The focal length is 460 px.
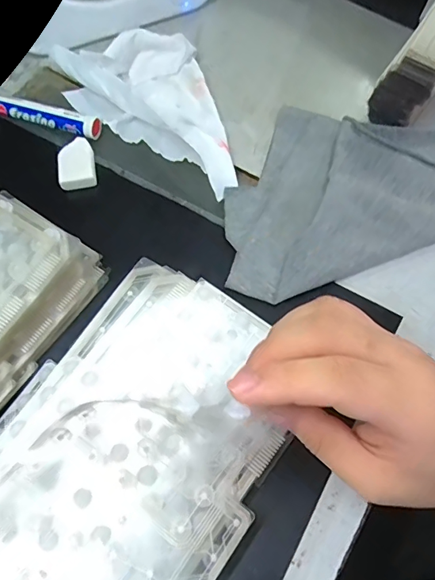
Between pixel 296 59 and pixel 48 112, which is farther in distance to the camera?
pixel 296 59

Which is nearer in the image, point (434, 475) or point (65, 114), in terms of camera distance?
point (434, 475)

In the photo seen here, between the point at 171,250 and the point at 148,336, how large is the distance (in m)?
0.076

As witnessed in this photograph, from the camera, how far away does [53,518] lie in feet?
0.765

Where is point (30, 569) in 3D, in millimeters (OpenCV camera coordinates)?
(-91, 136, 224)

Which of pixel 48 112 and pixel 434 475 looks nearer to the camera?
pixel 434 475

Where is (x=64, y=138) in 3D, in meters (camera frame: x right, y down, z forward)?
(-0.122, -0.121, 0.367)

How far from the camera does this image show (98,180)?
34.9 centimetres

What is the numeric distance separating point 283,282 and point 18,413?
0.180m

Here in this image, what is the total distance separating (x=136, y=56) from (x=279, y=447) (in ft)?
1.057

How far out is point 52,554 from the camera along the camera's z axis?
0.227 metres

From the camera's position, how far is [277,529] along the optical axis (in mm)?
257

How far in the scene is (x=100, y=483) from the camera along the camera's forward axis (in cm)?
24.2

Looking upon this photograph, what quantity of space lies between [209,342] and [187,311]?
0.92 inches

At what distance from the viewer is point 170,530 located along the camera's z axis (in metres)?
0.228

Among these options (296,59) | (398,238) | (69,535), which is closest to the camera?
(69,535)

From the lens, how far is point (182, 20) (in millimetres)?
426

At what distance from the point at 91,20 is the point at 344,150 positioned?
24.0 cm

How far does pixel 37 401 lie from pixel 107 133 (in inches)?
8.34

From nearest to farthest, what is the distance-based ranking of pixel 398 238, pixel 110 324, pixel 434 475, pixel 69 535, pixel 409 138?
pixel 434 475, pixel 69 535, pixel 110 324, pixel 398 238, pixel 409 138

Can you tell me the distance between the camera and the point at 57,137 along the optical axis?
0.367 m

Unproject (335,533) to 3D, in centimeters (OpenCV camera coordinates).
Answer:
(6.3, 13.1, 24.8)

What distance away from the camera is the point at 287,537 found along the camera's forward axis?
25.5 centimetres
